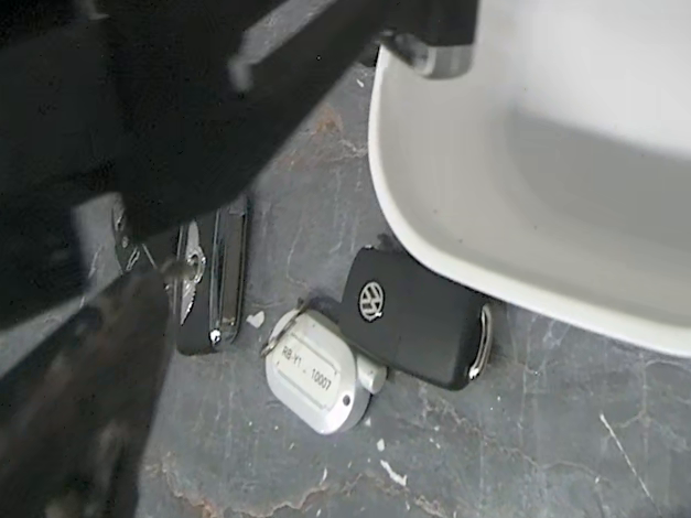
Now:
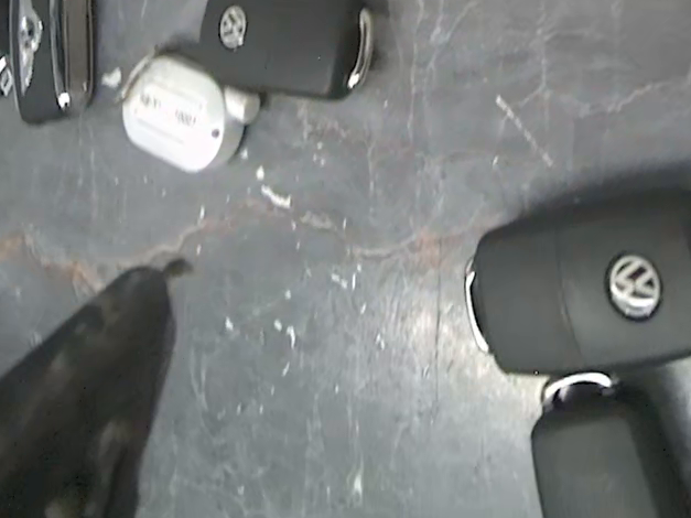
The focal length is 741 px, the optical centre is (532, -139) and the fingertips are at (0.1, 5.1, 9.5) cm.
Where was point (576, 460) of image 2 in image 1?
out of view
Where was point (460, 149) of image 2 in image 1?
[564, 461]
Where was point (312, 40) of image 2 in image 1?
[440, 327]
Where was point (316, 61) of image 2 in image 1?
[442, 348]
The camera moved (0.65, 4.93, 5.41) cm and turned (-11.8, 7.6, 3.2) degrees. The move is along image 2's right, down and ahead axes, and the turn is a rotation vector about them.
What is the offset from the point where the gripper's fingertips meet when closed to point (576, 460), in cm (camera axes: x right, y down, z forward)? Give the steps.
Same point in image 1: out of view, so can't triangulate
Depth by eye ≈ 17.3 cm
Right of the camera ≈ 1.0 cm
Down from the camera ≈ 13.1 cm
From the fingertips = (right, down, depth) - fingertips = (1.0, 13.1, 17.3) - (0.1, 5.1, 9.5) = (0.9, 8.0, 7.8) cm
Between the fingers? no
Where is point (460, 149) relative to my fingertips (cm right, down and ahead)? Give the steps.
Same point in image 1: (564, 461)
Lens distortion: small, but non-square pixels can throw off triangulation
Depth by eye ≈ 21.8 cm
Right of the camera ≈ -2.1 cm
Down from the camera ≈ 7.9 cm
From the fingertips = (right, down, depth) - fingertips = (-2.1, 7.9, 21.8) - (0.1, 5.1, 9.5) = (-2.2, 2.8, 12.3) cm
Between the fingers? no
